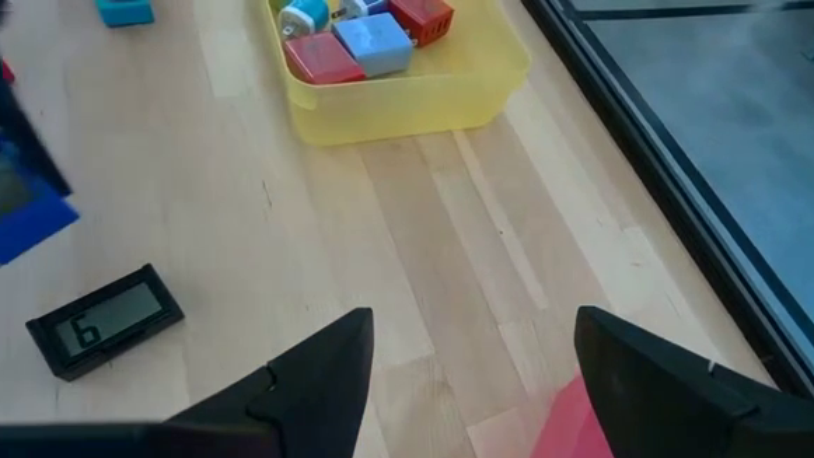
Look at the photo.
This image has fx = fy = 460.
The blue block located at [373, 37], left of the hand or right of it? Left
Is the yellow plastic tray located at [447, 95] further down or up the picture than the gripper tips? Up
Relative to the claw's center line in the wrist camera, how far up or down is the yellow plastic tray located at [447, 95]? Up 44mm
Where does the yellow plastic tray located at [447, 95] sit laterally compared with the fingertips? Left 4mm
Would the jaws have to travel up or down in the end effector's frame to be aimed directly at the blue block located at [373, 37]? Up
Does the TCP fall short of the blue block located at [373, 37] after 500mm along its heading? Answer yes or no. No
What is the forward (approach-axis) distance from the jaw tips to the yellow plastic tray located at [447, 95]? 263mm
